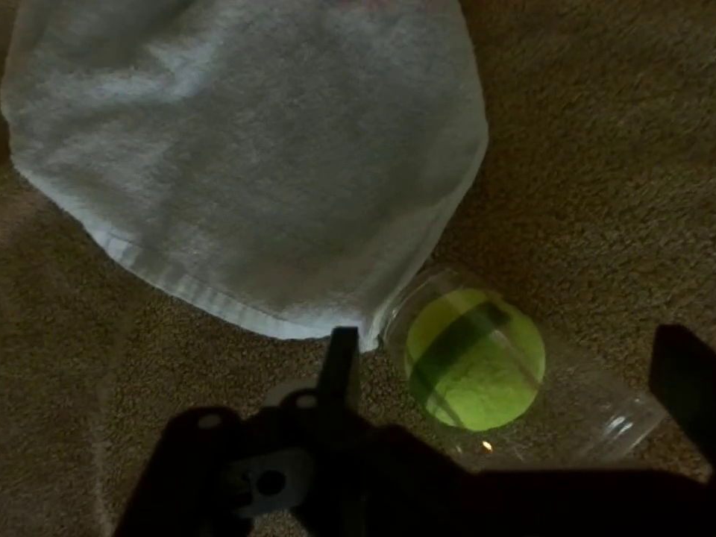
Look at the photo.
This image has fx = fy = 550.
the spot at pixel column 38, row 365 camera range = 15.0 inches.
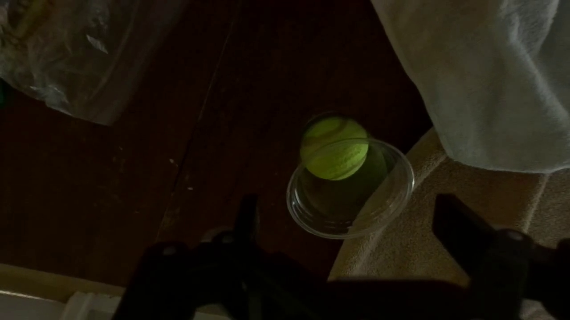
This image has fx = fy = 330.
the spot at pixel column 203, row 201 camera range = 14.6 inches.
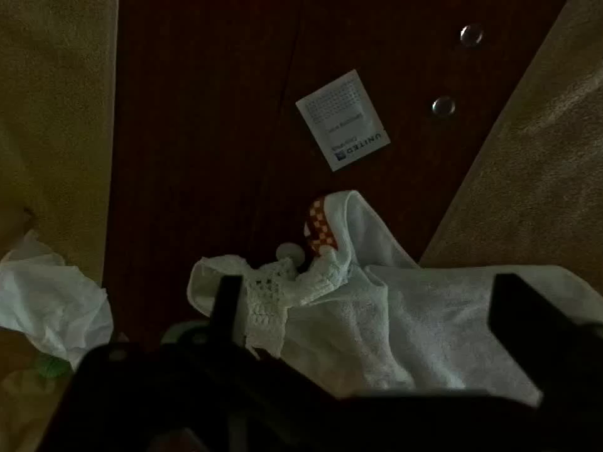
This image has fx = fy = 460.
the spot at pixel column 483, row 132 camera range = 17.8 inches.
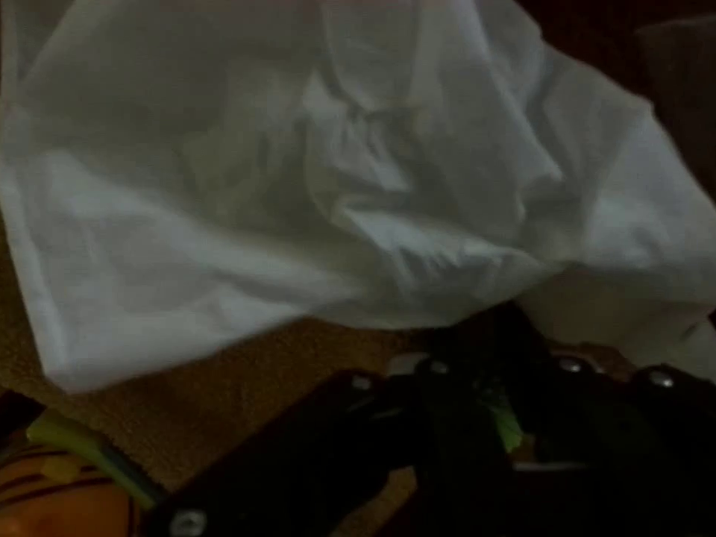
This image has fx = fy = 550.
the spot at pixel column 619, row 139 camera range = 4.5 inches.
